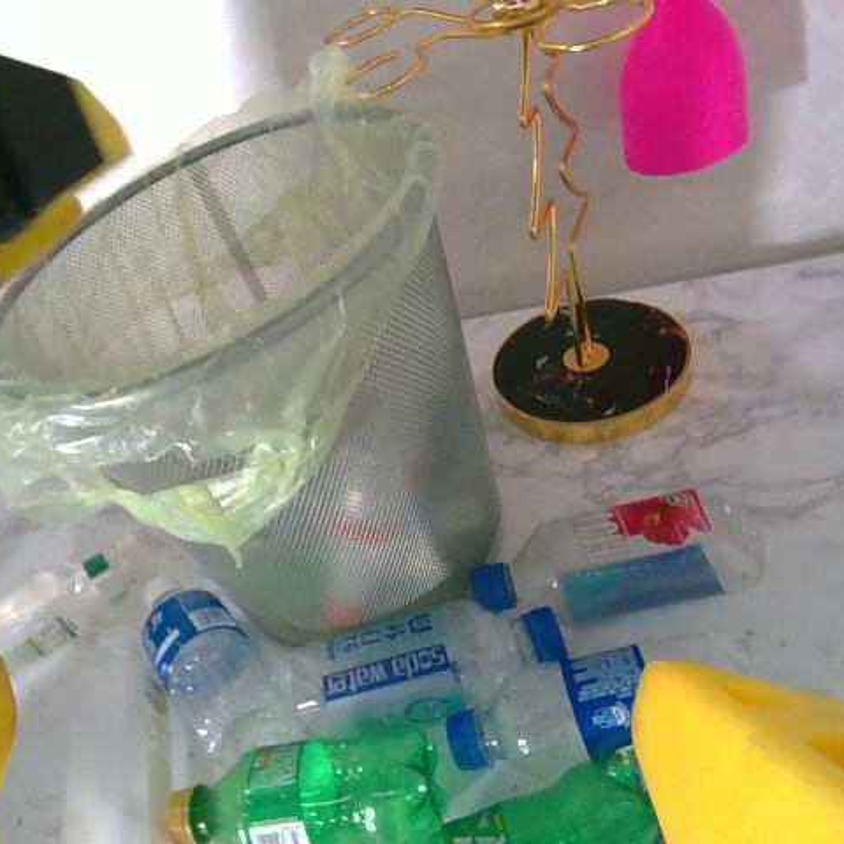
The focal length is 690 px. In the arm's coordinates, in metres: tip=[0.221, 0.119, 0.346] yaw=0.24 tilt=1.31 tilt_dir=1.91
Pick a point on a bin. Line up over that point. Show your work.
Bin: at (269, 389)
Going straight down, the gripper lands: below the picture
Offset right in the picture ~ -0.050 m
Offset up in the picture ~ 0.171 m
Picture right, in the arm's axes = (cos(yaw), sin(yaw)) = (cos(0.24), sin(0.24)) = (0.971, 0.238)
Picture up, in the arm's axes = (-sin(yaw), cos(yaw)) = (-0.238, 0.971)
Move = offset right * picture right + offset up * picture up = -0.050 * (0.971, 0.238) + 0.171 * (-0.238, 0.971) = (-0.089, 0.154) m
Target = tip + move = (0.221, 0.119) + (-0.089, 0.154) = (0.132, 0.273) m
Distance to move = sqrt((-0.089)**2 + 0.154**2) = 0.178 m
Lined up before the move (within 0.02 m)? 0.178 >= 0.02, so no
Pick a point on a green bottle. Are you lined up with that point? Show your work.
Green bottle: at (320, 781)
Going straight down, the gripper lands: below the picture
Offset right in the picture ~ -0.110 m
Offset up in the picture ~ 0.106 m
Picture right, in the arm's axes = (cos(yaw), sin(yaw)) = (cos(0.24), sin(0.24)) = (0.971, 0.238)
Picture up, in the arm's axes = (-sin(yaw), cos(yaw)) = (-0.238, 0.971)
Move = offset right * picture right + offset up * picture up = -0.110 * (0.971, 0.238) + 0.106 * (-0.238, 0.971) = (-0.132, 0.077) m
Target = tip + move = (0.221, 0.119) + (-0.132, 0.077) = (0.089, 0.196) m
Distance to move = sqrt((-0.132)**2 + 0.077**2) = 0.153 m
Lined up (within 0.02 m)? 0.153 >= 0.02, so no
